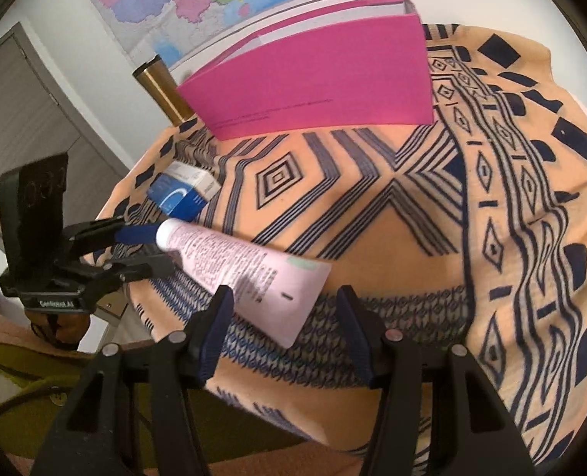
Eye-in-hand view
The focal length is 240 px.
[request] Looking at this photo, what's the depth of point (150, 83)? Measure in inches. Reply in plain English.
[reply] Point (150, 83) sits 15.0 inches from the camera.
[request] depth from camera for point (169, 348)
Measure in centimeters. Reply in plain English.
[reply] Point (169, 348) has a depth from the camera of 6.7 centimeters.
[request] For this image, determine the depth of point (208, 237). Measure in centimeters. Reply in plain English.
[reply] The distance between the lens and point (208, 237) is 16.1 centimeters.
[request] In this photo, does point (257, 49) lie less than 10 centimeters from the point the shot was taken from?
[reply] no
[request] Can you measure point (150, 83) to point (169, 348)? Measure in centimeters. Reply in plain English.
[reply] The distance separating point (150, 83) and point (169, 348) is roughly 57.9 centimeters.
